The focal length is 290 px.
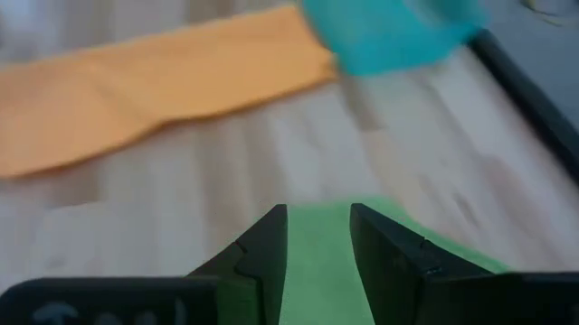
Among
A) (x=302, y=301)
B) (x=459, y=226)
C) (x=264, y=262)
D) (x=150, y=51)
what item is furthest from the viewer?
(x=150, y=51)

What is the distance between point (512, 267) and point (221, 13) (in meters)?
0.466

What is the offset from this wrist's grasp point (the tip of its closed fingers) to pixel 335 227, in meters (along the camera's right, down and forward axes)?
(0.028, 0.039, 0.152)

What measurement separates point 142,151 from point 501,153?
401 mm

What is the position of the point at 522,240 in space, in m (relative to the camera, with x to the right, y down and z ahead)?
(0.228, 0.076, 0.286)

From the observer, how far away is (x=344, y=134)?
0.331 meters

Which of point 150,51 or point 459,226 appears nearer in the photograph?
point 459,226

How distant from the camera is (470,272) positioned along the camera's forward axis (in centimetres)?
5.9

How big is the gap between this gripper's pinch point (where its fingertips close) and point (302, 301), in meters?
0.155

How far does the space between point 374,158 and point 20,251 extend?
1.090 feet

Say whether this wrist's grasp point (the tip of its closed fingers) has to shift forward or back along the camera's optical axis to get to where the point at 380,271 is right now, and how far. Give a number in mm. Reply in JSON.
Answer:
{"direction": "back", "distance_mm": 28}

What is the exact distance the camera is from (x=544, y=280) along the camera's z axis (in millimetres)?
36

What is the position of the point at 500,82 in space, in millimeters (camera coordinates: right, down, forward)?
(290, -113, 402)

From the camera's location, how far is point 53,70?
34.1 centimetres

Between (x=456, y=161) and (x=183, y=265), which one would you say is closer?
(x=183, y=265)

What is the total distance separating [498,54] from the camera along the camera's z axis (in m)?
0.412

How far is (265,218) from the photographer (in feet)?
0.296

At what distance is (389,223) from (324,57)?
0.345 metres

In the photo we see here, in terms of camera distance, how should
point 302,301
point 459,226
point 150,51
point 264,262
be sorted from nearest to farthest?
1. point 264,262
2. point 302,301
3. point 459,226
4. point 150,51

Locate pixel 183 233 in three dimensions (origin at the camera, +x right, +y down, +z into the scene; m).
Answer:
(-0.095, 0.062, 0.258)

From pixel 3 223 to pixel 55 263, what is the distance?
0.063m

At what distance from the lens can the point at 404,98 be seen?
0.370m

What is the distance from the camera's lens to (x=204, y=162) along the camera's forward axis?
0.972 ft

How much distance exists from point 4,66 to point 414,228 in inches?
19.25

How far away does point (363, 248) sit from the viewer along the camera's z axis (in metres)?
0.092

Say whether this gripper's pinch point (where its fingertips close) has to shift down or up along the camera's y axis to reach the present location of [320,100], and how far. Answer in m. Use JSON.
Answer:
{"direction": "up", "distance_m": 0.095}
